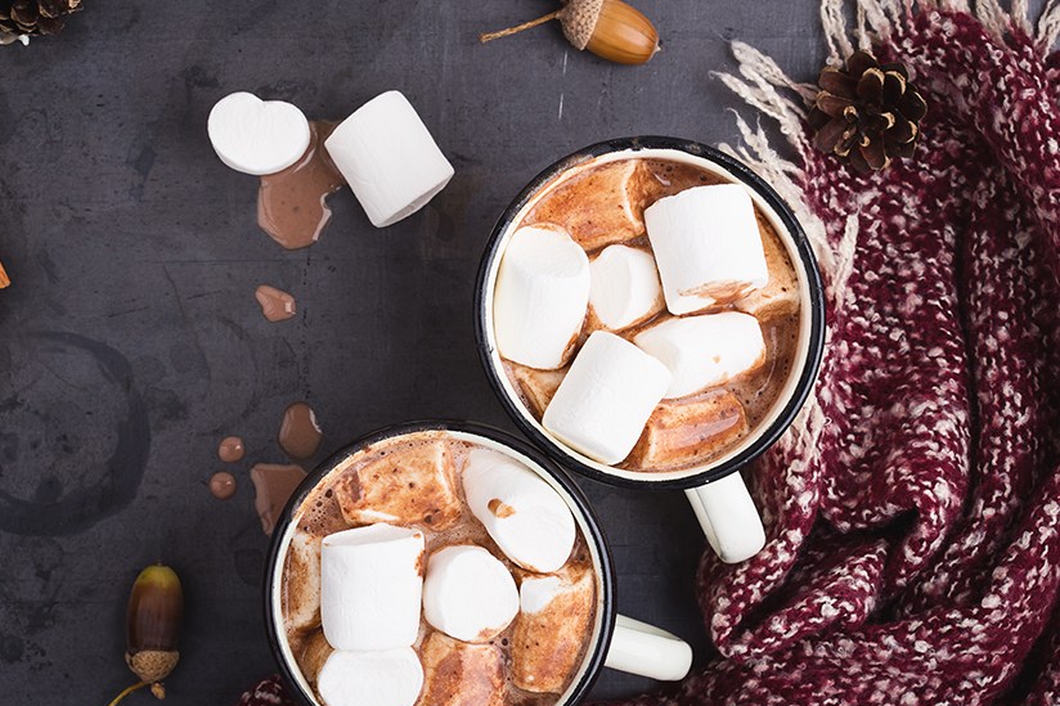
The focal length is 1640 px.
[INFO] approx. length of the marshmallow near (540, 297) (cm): 3.4
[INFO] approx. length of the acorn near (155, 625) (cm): 3.6
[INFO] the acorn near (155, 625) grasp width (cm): 1.5
